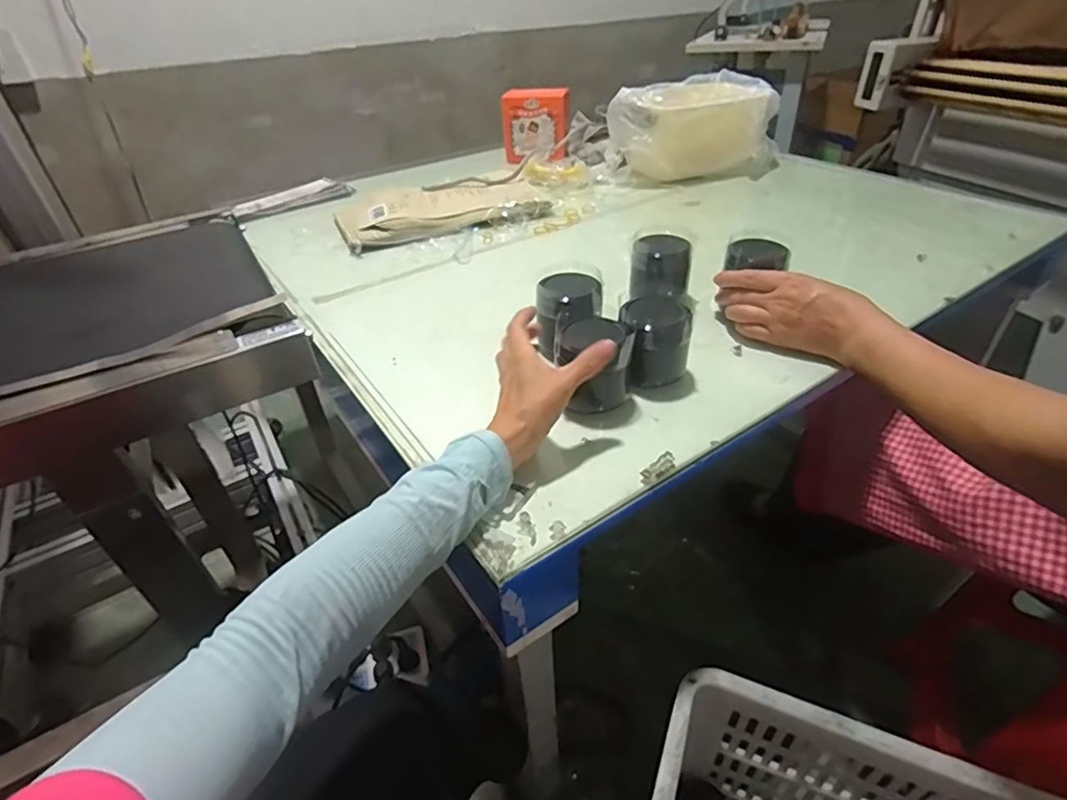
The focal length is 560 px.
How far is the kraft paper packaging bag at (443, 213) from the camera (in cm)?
91.8
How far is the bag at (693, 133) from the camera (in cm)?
99.9
